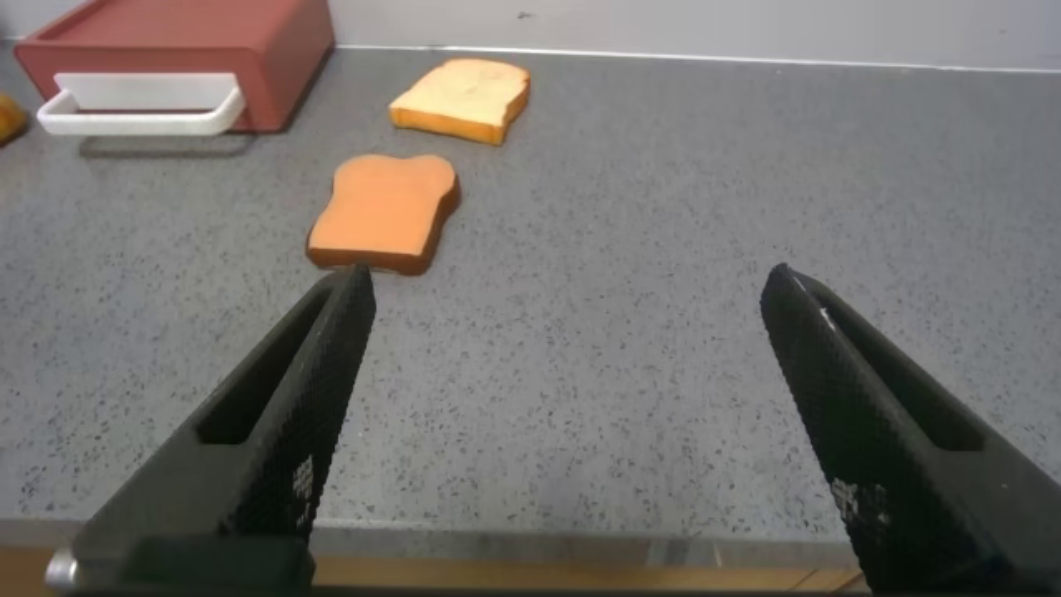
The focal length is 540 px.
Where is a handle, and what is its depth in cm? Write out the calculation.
Pixel: (116, 92)
Edges: (45, 104), (244, 104)
Apparent size = 244 - 45 = 199 px
Real size ≈ 15.5 cm
Distance from the camera = focal length × real size / apparent size = 540 × 15.5 / 199 = 42.1 cm
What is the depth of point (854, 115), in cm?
54.3
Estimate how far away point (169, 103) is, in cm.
45.9
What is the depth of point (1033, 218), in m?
0.426
